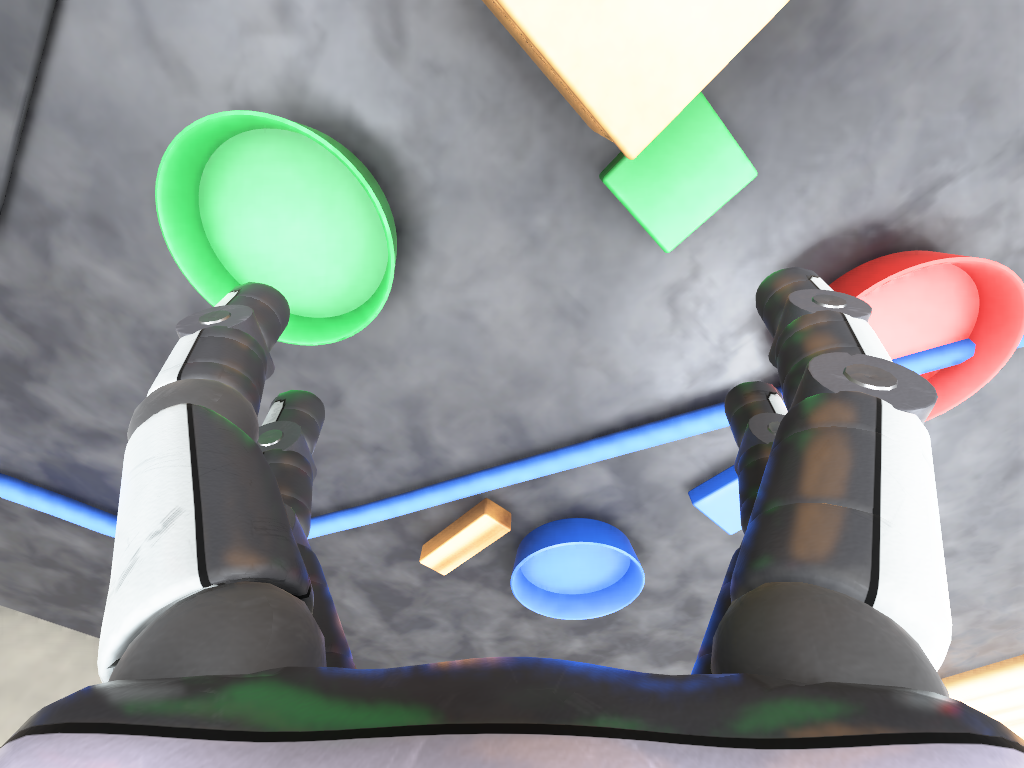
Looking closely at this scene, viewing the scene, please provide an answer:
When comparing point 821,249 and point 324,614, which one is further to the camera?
point 821,249

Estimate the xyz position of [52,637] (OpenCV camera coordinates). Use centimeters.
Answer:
(-52.0, 28.7, 49.9)

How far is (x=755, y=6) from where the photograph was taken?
130 millimetres

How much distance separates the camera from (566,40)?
5.30 inches

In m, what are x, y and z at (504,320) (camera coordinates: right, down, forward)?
(-0.004, -0.038, 0.263)

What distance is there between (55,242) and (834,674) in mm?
359

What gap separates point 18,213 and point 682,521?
1.530ft

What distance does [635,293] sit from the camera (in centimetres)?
25.2

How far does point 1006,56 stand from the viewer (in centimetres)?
19.0

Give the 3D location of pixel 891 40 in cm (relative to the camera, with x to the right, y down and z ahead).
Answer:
(16.1, -14.6, 18.7)

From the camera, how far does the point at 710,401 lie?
0.293 metres

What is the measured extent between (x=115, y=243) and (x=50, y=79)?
2.92 inches

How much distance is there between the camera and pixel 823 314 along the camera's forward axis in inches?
3.65

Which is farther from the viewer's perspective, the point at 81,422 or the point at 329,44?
the point at 81,422

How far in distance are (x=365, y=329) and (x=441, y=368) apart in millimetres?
52

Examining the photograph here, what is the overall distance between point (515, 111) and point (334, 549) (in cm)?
36.5

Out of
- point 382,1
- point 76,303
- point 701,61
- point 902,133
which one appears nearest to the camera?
point 701,61

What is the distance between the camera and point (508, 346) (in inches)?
10.74

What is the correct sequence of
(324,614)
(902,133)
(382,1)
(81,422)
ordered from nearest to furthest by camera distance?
(324,614) → (382,1) → (902,133) → (81,422)

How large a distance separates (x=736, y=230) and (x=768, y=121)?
0.162ft

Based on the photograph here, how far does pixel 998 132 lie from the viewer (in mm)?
205

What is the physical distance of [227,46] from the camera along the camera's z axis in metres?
0.192
